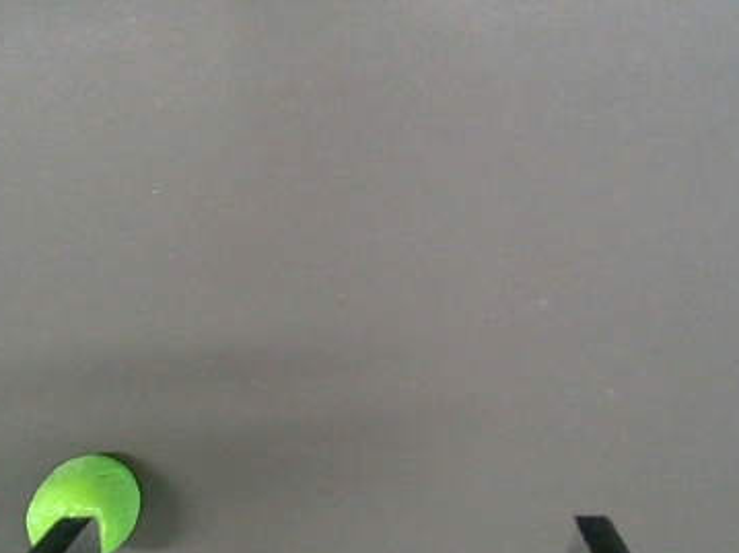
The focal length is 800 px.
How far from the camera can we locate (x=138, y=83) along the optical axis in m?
0.559

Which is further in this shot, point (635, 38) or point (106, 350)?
point (106, 350)

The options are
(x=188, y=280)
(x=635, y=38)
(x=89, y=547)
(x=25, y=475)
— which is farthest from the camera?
(x=25, y=475)

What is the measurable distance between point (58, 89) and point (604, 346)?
1.425ft

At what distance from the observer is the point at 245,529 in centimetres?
62.7

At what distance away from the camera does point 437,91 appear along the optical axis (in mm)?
551

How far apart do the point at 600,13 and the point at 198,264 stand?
332mm

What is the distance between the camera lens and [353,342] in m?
0.591

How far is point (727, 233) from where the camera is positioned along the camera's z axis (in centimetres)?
56.3

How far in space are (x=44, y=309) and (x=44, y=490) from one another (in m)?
0.132

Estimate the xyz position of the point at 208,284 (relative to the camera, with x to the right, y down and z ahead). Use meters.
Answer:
(-0.118, 0.006, 0.587)

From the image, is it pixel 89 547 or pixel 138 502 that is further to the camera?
pixel 138 502

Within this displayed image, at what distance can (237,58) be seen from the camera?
553mm

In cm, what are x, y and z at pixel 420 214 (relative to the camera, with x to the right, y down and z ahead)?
(3.7, -4.4, 57.0)

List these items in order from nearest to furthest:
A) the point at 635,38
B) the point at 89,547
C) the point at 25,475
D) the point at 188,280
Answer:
the point at 89,547, the point at 635,38, the point at 188,280, the point at 25,475

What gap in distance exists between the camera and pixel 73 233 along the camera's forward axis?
1.916 ft

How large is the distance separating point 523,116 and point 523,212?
0.068m

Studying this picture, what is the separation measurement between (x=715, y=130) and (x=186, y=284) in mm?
392

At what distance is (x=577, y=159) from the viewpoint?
55.7cm

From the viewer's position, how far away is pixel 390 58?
1.798 ft

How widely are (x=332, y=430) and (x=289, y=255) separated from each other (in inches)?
5.43

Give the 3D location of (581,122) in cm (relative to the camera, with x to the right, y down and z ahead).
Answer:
(14.7, -10.8, 55.2)

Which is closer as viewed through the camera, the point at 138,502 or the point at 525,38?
the point at 525,38
